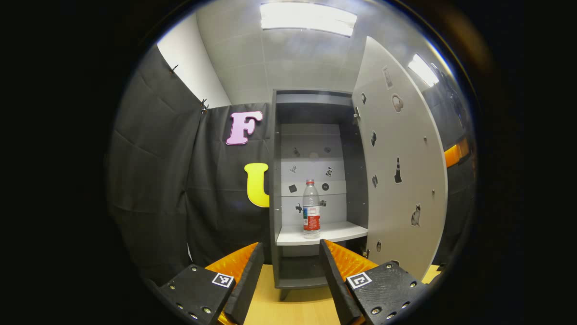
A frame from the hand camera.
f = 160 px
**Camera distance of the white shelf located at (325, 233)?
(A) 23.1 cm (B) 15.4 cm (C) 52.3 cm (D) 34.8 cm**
C

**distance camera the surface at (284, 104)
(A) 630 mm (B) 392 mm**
A

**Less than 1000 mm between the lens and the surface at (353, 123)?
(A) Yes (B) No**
A

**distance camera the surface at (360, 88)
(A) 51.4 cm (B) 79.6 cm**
A

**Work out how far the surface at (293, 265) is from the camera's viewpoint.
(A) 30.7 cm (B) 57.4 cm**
B

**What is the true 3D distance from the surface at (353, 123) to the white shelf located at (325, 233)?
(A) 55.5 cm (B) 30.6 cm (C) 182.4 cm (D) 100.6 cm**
A

